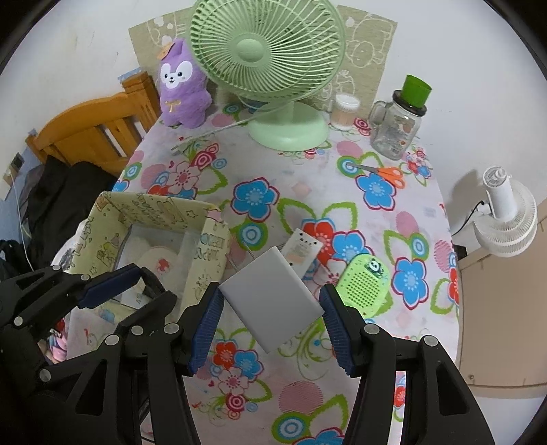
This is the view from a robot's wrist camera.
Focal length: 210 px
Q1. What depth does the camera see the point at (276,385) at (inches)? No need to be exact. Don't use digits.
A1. nine inches

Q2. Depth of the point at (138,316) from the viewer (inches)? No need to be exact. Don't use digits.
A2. four inches

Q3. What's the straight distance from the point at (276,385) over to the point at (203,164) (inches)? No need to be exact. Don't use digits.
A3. fifteen inches

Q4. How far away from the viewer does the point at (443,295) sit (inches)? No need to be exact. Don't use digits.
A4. ten inches

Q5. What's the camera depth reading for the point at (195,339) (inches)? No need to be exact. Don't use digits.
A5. three inches

